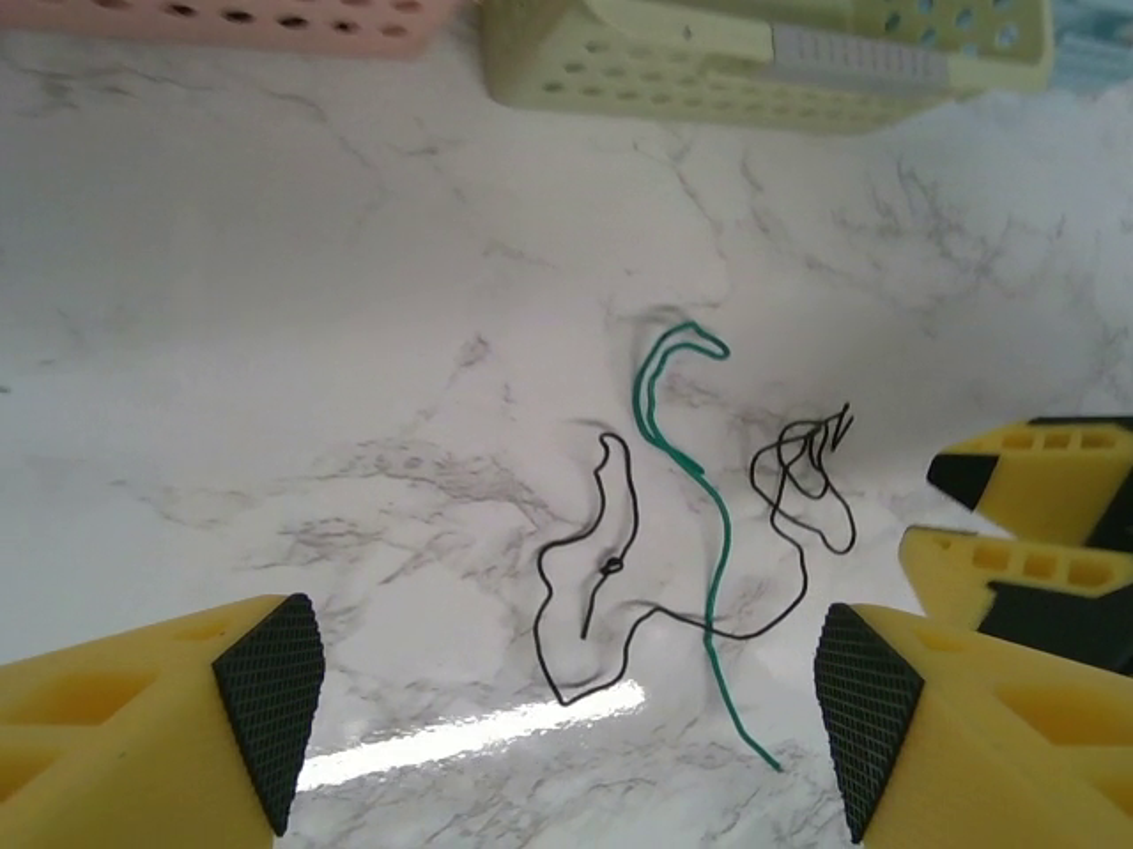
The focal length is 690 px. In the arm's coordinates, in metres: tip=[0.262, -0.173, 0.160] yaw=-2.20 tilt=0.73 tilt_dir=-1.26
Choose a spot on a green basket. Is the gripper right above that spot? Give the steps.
Green basket: at (820, 66)
Going straight down, the gripper lands at: (363, 533)
Offset right in the picture ≈ 0.114 m
Offset up in the picture ≈ 0.145 m
Picture right, in the arm's axes = (cos(yaw), sin(yaw)) = (cos(-2.20), sin(-2.20)) = (-0.589, -0.808)
Picture up, in the arm's axes = (-sin(yaw), cos(yaw)) = (0.808, -0.589)
Move = offset right × picture right + offset up × picture up = 0.114 × (-0.589, -0.808) + 0.145 × (0.808, -0.589) = (0.050, -0.178) m
Target = tip + move = (0.262, -0.173) + (0.050, -0.178) = (0.312, -0.351) m
Distance to move = √(0.050² + (-0.178)²) = 0.185 m
Lined up (within 0.02 m)? 0.185 ≥ 0.02, so no
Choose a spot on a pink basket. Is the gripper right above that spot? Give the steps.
Pink basket: at (344, 27)
Going straight down, the gripper lands at: (363, 533)
Offset right in the picture ≈ -0.016 m
Offset up in the picture ≈ 0.156 m
Picture right, in the arm's axes = (cos(yaw), sin(yaw)) = (cos(-2.20), sin(-2.20)) = (-0.589, -0.808)
Picture up, in the arm's axes = (-sin(yaw), cos(yaw)) = (0.808, -0.589)
Move = offset right × picture right + offset up × picture up = -0.016 × (-0.589, -0.808) + 0.156 × (0.808, -0.589) = (0.135, -0.079) m
Target = tip + move = (0.262, -0.173) + (0.135, -0.079) = (0.397, -0.252) m
Distance to move = √(0.135² + (-0.079)²) = 0.156 m
Lined up (within 0.02 m)? 0.156 ≥ 0.02, so no
